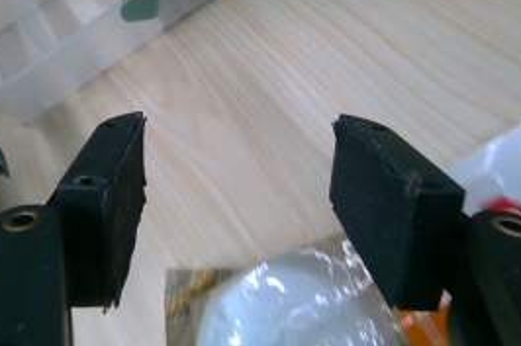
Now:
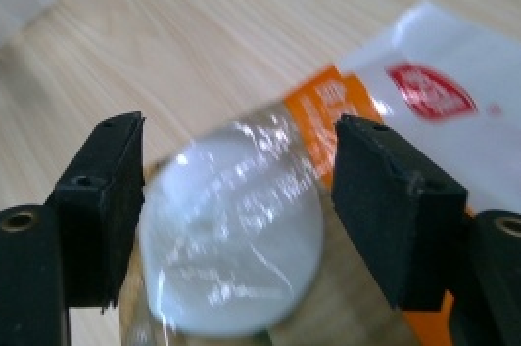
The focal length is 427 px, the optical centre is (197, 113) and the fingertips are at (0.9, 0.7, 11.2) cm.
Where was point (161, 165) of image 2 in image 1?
[223, 279]
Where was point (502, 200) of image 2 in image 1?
out of view
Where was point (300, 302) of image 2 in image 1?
out of view
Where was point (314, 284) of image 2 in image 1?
out of view
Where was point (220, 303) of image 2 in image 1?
out of view
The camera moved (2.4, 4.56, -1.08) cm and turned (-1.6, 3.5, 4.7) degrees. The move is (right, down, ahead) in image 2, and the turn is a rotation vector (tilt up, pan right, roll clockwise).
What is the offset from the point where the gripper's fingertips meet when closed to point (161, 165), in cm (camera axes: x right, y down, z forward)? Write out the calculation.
Match in image 1: (223, 279)
Lens distortion: small
Without the rotation = (223, 279) rotated by (1.6, -3.5, -4.7) degrees = (210, 263)
Parallax in y = 263 − 165 = 98 px
Pixels from centre = 263 − 113 = 150 px
Depth = (focal length × move down − pixels from centre × move ahead) / parallax = (427 × 4.56 − 150 × (-1.08)) / 98 = (1947.12 − (-162)) / 98 = 2109.12 / 98 = 21.5 cm
Right of the camera = (x − centre x) × depth / focal length = (161 − 197) × 21.5 / 427 = -1.8 cm
Down from the camera = (y − centre y) × depth / focal length = (165 − 113) × 21.5 / 427 = 2.6 cm
Offset = (right, down, depth) − fingertips = (-1.8, 2.6, 21.5) − (0.9, 0.7, 11.2) = (-2.7, 1.9, 10.3) cm
Would closing now pinch that exact spot? no
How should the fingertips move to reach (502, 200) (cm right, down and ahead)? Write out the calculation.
Match in image 1: out of view, so can't triangulate
Depth by eye ≈ 13.7 cm
Right of the camera = (x − centre x) × depth / focal length = (502 − 197) × 13.7 / 427 = 9.8 cm
Down from the camera = (y − centre y) × depth / focal length = (200 − 113) × 13.7 / 427 = 2.8 cm
Offset = (right, down, depth) − fingertips = (9.8, 2.8, 13.7) − (0.9, 0.7, 11.2) = (8.9, 2.1, 2.5) cm
Would closing now pinch that exact spot? no
